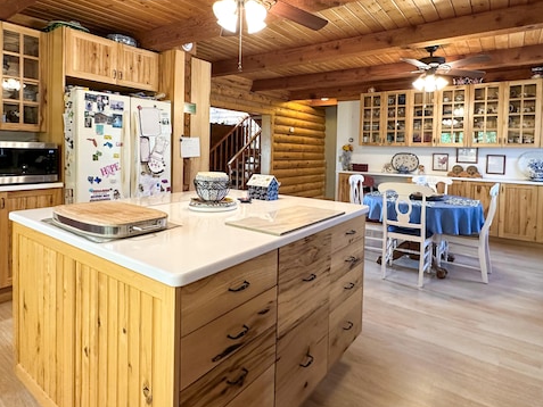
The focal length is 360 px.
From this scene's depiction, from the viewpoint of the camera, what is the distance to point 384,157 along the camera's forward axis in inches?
266

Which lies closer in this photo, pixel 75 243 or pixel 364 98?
pixel 75 243

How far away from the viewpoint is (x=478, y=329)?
275 cm

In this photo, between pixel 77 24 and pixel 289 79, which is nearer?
pixel 77 24

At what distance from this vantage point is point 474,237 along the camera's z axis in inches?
150

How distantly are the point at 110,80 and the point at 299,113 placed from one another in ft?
18.0

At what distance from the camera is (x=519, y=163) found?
223 inches

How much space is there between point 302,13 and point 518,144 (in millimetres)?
4549

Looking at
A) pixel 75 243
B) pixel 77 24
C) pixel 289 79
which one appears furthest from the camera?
pixel 289 79

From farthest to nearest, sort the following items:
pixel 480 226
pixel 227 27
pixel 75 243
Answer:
pixel 480 226 > pixel 227 27 > pixel 75 243

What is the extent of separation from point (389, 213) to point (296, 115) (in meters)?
4.85

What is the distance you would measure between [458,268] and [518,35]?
8.92ft

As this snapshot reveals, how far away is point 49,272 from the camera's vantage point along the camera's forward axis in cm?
140

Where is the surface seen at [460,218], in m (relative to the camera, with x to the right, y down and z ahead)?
(1.76, 0.13, 3.54)

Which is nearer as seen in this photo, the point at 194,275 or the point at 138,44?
the point at 194,275

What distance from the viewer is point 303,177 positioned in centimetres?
844

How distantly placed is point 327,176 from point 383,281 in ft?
20.2

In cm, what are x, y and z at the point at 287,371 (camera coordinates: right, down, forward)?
(6, 67, 150)

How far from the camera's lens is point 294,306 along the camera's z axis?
1501 mm

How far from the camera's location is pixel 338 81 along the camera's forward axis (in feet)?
19.5

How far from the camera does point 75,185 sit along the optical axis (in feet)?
9.56

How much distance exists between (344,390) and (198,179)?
1.35m

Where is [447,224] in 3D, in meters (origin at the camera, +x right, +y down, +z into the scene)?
(1.65, 0.19, 3.56)
